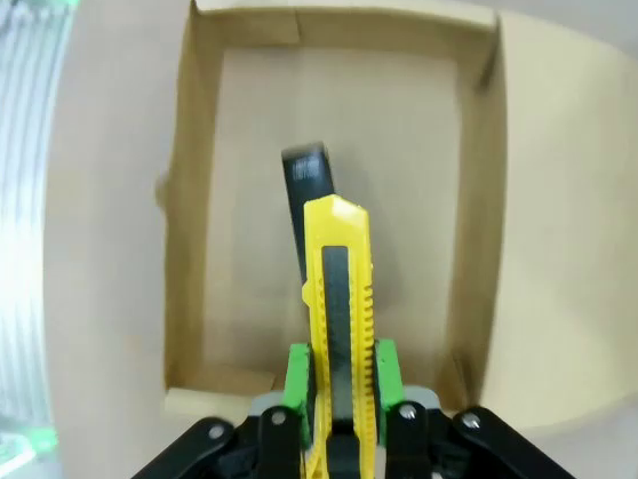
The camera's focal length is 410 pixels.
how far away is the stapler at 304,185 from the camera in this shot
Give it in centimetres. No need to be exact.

25

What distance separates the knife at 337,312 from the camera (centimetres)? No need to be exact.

14

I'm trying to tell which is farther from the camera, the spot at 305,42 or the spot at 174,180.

spot at 305,42

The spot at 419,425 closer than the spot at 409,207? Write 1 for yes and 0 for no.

1

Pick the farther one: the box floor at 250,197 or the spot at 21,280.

spot at 21,280

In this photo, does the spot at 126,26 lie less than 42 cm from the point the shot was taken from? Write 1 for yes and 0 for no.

1

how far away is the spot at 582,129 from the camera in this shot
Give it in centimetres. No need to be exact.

20

